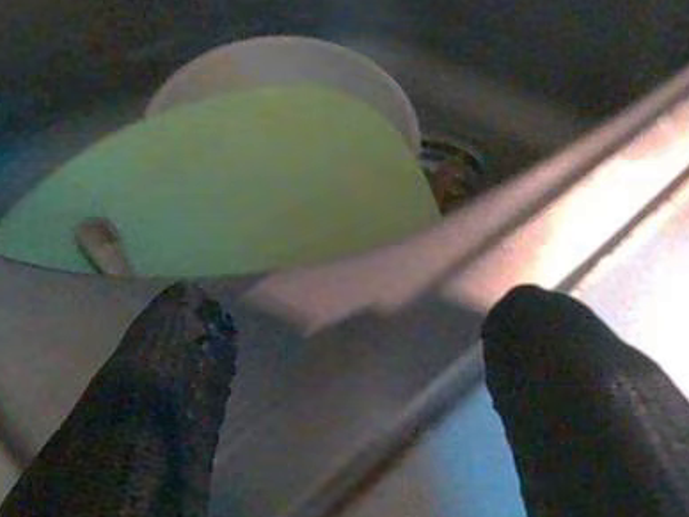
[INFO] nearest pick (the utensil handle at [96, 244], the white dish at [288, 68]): the utensil handle
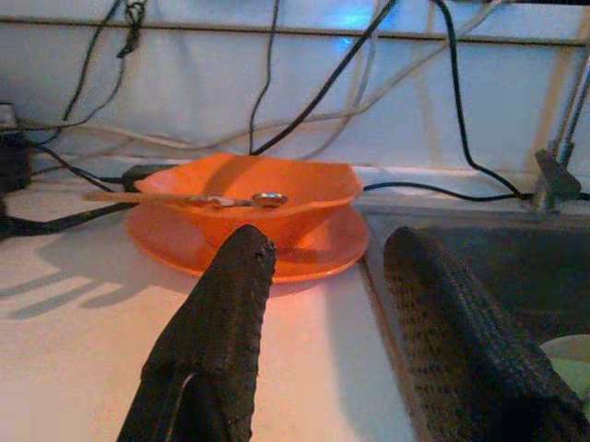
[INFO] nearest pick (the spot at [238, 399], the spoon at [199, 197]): the spot at [238, 399]
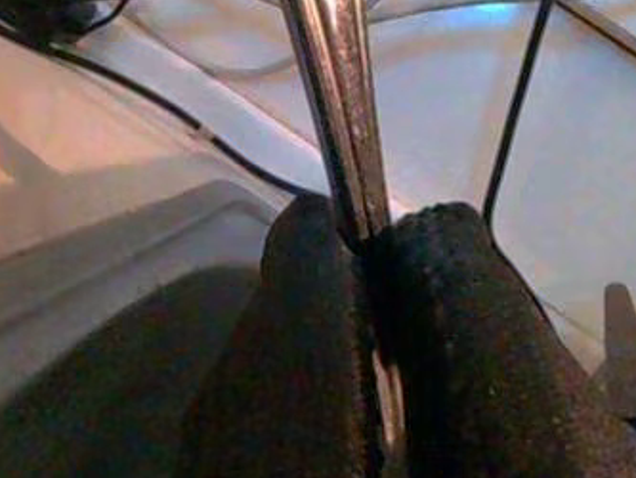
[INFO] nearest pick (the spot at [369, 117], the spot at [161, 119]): the spot at [369, 117]
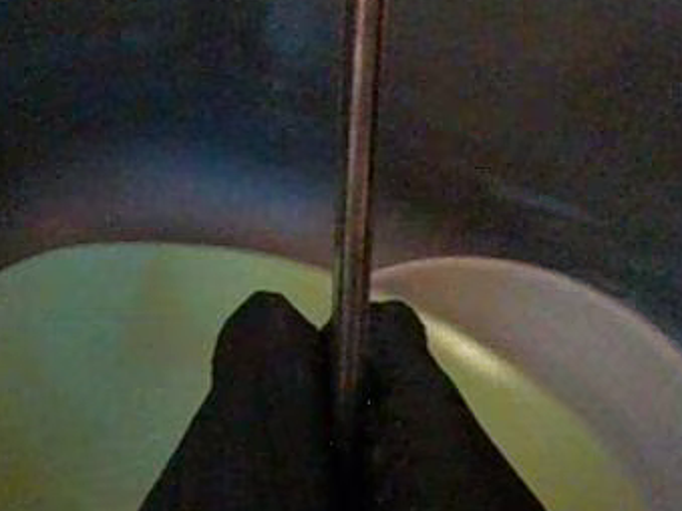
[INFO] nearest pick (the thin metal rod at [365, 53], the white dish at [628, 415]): the thin metal rod
